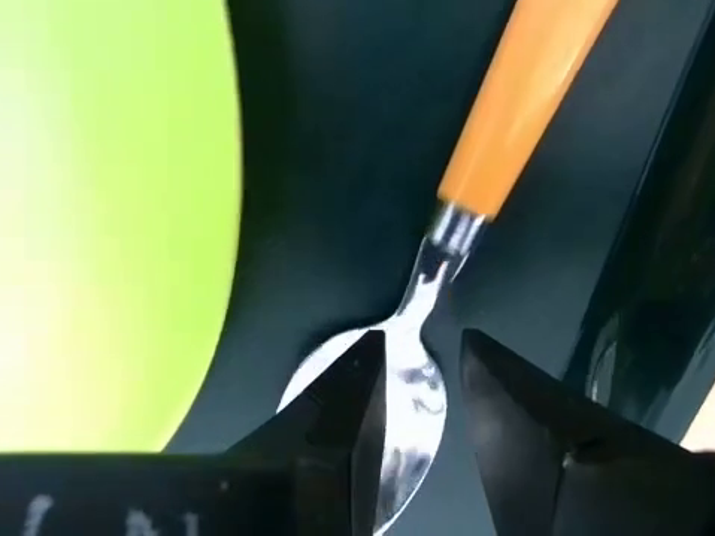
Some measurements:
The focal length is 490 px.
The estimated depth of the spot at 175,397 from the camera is 13 cm.
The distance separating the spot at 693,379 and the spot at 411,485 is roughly 9 cm.
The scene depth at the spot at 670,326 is 13 cm.
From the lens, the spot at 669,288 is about 12 cm away.
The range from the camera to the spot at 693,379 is 13 cm.
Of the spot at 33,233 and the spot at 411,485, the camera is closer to the spot at 33,233.
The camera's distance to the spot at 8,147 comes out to 11 cm.
